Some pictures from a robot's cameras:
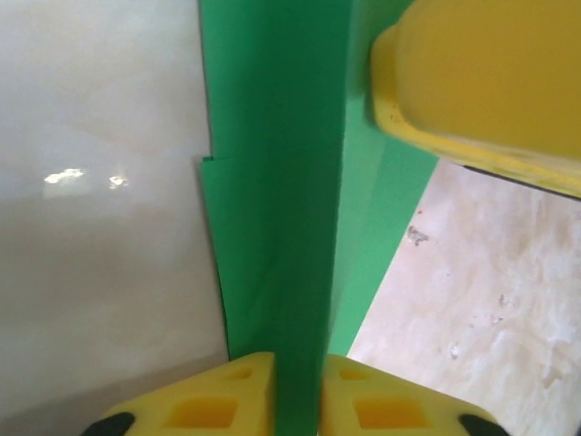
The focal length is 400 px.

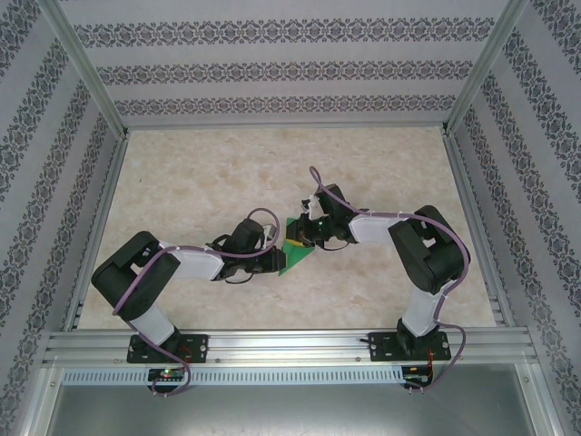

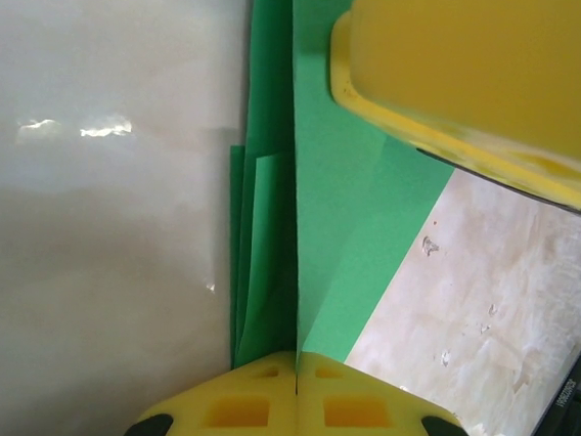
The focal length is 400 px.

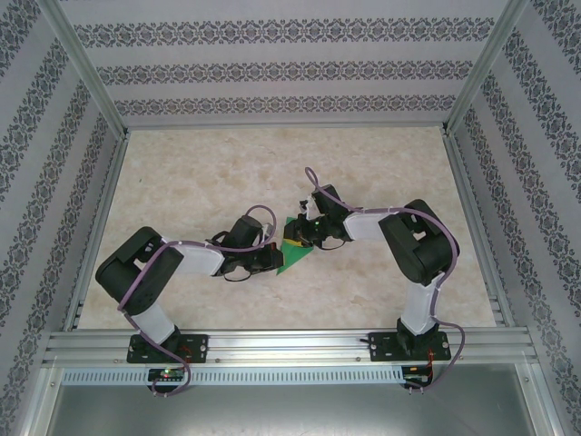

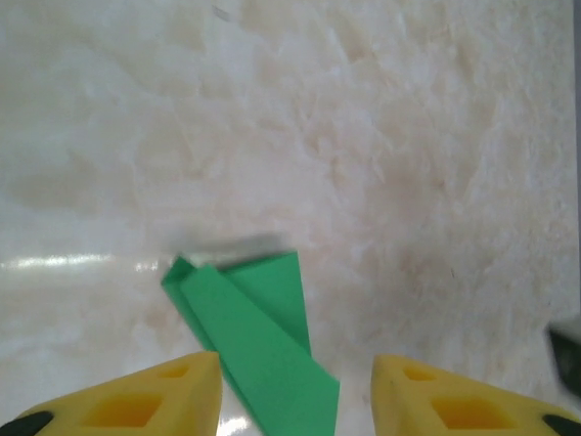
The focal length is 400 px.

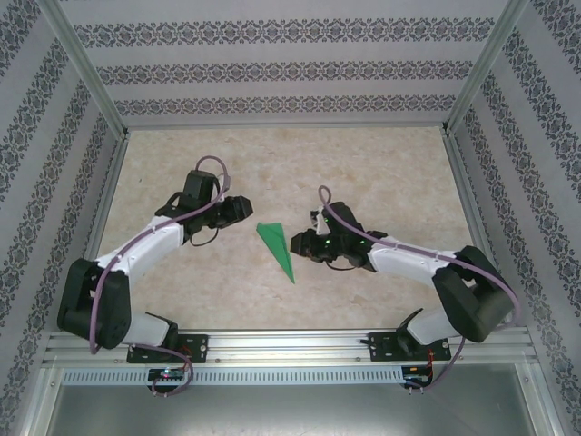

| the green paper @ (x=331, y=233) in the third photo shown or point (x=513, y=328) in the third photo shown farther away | point (x=513, y=328) in the third photo shown |
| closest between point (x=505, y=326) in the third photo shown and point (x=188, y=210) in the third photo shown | point (x=188, y=210) in the third photo shown |
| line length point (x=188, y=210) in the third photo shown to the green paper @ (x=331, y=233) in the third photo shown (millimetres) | 32 |
